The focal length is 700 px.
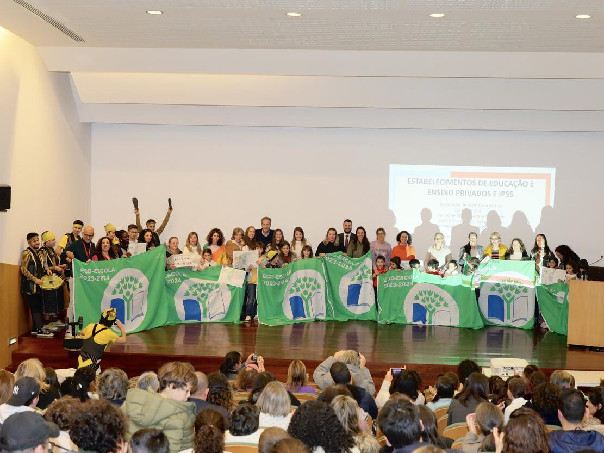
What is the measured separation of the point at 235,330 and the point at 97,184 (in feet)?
16.2

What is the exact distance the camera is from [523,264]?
10761 millimetres

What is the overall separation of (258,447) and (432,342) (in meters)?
6.49

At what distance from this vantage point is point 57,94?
1141cm

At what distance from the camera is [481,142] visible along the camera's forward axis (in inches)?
521

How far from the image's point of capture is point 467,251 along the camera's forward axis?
12387 millimetres

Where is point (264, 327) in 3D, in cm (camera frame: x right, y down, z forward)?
(-56, 150, 1034)

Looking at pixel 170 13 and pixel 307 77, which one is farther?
pixel 307 77

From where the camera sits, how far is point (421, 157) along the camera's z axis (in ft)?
43.7

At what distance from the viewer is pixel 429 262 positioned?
11500 millimetres

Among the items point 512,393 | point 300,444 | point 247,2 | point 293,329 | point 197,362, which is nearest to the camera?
point 300,444

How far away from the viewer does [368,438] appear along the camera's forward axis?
3.94m

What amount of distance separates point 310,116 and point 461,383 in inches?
303

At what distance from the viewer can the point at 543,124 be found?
12.9 metres

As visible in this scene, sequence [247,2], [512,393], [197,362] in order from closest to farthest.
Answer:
[512,393]
[247,2]
[197,362]

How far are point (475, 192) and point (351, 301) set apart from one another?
12.8 feet

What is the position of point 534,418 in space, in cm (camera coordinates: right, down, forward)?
(116, 96, 352)

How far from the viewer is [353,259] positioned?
1097 centimetres

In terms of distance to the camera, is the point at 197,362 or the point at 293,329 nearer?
the point at 197,362

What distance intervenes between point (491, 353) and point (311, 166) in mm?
5600

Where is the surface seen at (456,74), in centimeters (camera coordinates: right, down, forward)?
(212, -210, 966)

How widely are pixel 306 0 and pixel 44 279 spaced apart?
534 centimetres
